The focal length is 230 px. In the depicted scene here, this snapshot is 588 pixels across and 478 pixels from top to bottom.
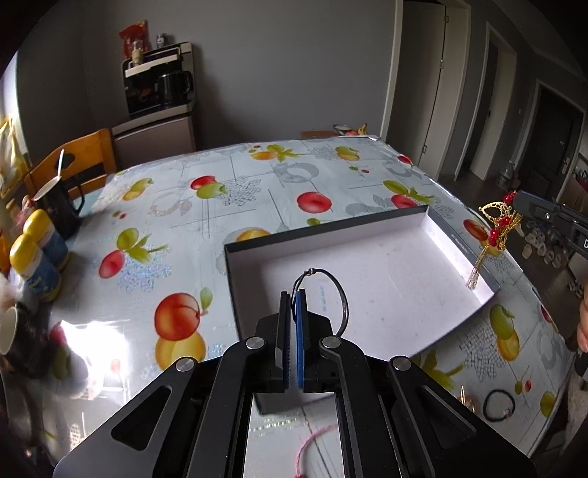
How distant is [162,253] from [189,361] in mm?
253

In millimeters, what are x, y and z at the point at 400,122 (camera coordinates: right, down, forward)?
(1019, -1158, 1792)

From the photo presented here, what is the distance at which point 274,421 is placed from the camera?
5.72 inches

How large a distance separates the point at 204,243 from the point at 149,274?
87 millimetres

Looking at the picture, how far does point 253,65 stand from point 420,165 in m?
2.035

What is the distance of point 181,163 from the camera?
463mm

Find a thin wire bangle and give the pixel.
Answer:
[333, 291]

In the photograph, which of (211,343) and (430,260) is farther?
(430,260)

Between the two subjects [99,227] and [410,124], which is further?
[410,124]

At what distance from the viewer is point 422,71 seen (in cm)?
143.3

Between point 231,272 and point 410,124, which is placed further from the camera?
point 410,124

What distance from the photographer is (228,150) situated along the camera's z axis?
50.2 cm

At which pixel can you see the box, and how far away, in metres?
[456, 243], 0.255 metres

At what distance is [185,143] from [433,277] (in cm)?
103.8

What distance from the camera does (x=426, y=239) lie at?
0.298 metres

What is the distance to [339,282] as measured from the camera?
24.5 centimetres

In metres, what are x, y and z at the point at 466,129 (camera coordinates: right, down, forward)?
(1.795, -1.182, 1.633)

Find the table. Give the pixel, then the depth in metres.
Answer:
(257, 191), 0.374 metres

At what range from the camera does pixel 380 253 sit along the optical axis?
27.7cm

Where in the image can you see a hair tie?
(498, 405)

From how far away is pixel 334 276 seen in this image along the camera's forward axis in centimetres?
25.0
